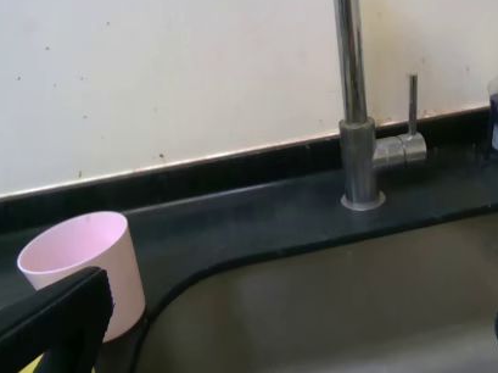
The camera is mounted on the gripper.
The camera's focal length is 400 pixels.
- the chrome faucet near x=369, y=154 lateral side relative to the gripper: right
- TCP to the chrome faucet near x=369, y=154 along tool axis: 30 cm
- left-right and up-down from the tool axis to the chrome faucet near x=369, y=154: right 6 cm, down 12 cm
